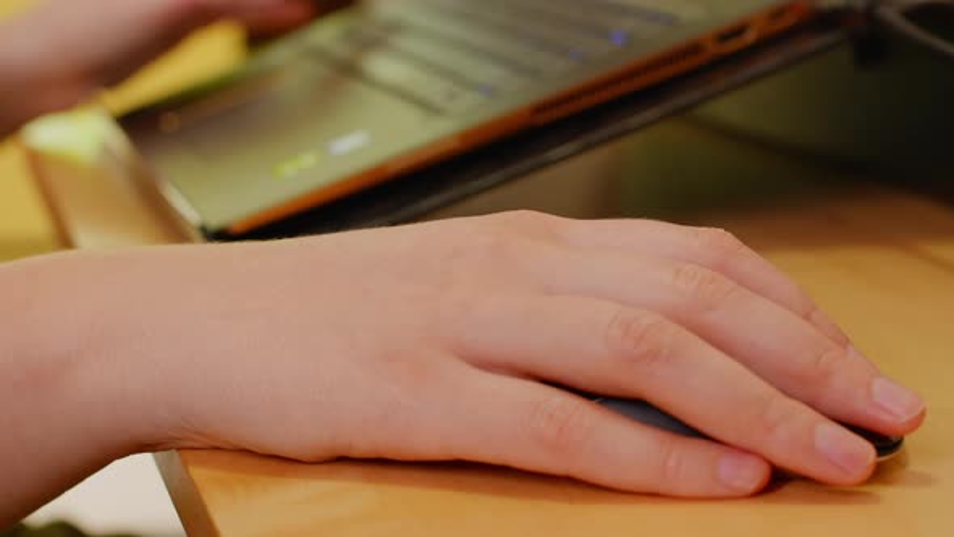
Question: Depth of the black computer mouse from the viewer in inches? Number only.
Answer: 12.8

